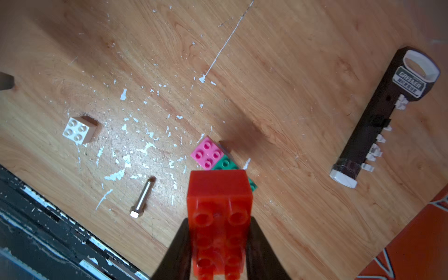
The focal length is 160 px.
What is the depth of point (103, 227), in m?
0.302
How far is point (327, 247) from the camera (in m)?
0.350
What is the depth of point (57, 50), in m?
0.259
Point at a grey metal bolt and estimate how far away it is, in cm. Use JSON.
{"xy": [137, 208], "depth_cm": 28.7}
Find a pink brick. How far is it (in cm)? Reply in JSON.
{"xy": [207, 154], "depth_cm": 20.3}
